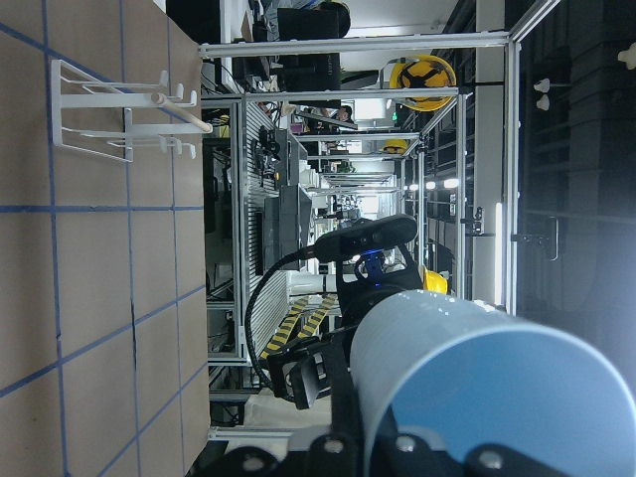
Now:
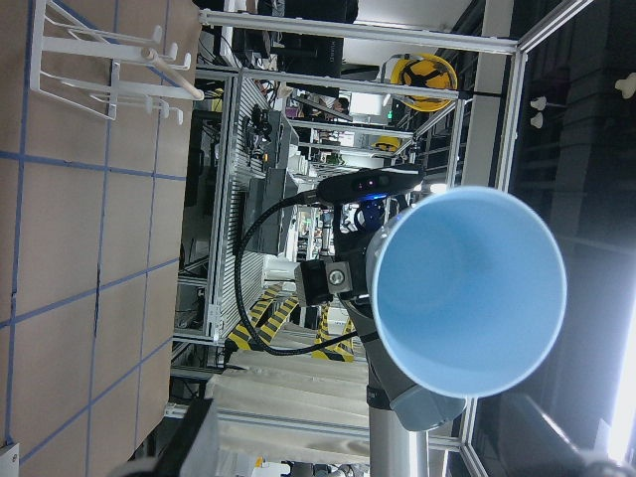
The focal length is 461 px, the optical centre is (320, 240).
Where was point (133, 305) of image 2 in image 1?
[168, 335]
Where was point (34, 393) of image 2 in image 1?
[86, 428]
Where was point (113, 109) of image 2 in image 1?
[130, 152]
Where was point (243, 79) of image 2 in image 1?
[247, 103]
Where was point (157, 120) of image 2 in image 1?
[171, 157]
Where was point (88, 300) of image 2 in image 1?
[126, 335]
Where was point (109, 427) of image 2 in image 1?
[158, 455]
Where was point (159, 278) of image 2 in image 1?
[188, 306]
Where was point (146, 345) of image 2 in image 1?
[184, 372]
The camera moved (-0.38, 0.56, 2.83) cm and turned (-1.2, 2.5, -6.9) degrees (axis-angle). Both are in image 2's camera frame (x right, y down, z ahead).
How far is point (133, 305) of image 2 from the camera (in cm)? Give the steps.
Match in image 1: (168, 335)
Lens distortion: small
Corrected for the turn = (168, 335) rotated by (1.2, -2.5, 6.9) degrees = (136, 306)
Shift in x = 136 - 133 = 3 px, too small to triangulate
Estimated depth ~ 109.0 cm
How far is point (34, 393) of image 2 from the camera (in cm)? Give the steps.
Match in image 1: (86, 428)
Lens distortion: small
Corrected for the turn = (86, 428) rotated by (1.2, -2.5, 6.9) degrees = (41, 390)
Shift in x = 41 - 34 = 7 px, too small to triangulate
Estimated depth ~ 74.6 cm
